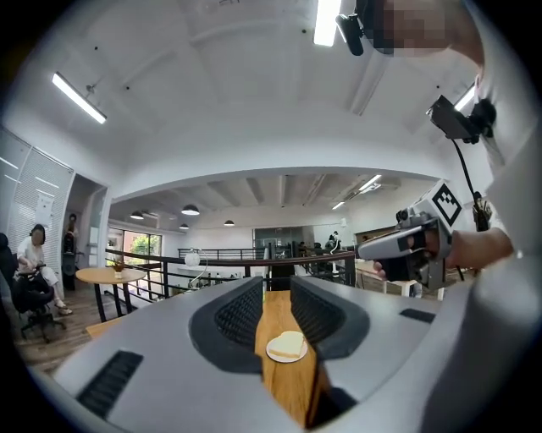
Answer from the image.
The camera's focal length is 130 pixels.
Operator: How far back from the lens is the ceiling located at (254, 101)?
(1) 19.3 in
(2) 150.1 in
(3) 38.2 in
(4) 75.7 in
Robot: (4) 75.7 in
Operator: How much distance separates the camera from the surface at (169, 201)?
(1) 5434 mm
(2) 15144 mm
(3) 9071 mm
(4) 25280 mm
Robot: (1) 5434 mm
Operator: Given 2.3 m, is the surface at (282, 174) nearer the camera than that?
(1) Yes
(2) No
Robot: (1) Yes
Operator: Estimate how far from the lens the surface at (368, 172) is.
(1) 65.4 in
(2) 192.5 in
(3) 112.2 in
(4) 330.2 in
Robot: (1) 65.4 in
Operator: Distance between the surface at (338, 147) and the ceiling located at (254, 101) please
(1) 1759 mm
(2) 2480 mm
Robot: (1) 1759 mm
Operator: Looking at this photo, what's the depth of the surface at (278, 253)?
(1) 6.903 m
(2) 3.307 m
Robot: (1) 6.903 m
